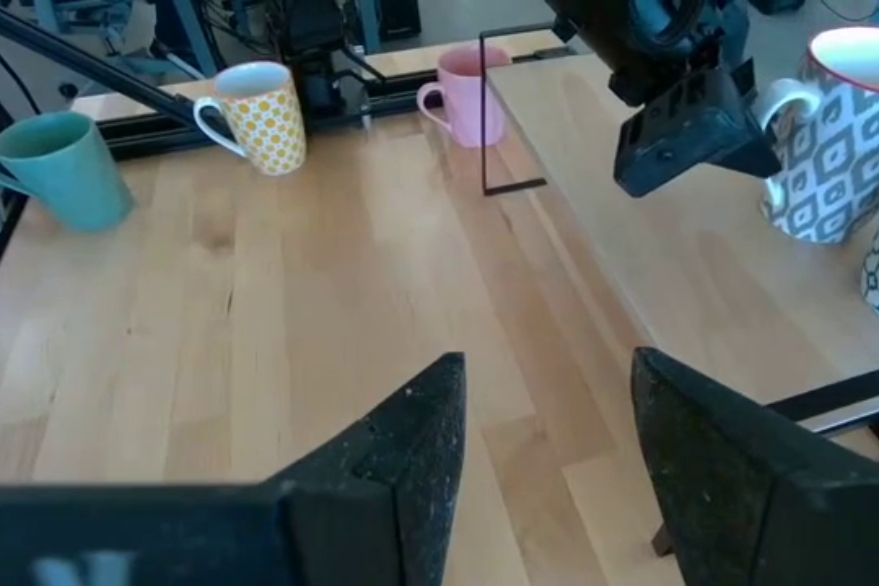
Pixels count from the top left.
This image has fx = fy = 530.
Query: Someone meant to say 'the right one' of the pink mug at (456, 83) and the light blue mug at (51, 152), as the camera sees them, but said 'the left one' by mistake. Which did they intend, the pink mug at (456, 83) or the light blue mug at (51, 152)?
Result: The pink mug
Query: Suppose the robot picks up the pink mug at (456, 83), then the speckled cream mug at (254, 98). Which way does its hand move between the picks, left or right?
Result: Left
Query: Which appears later when sweeping across the photo from right to left, the light blue mug at (51, 152) or the speckled cream mug at (254, 98)?
Result: The light blue mug
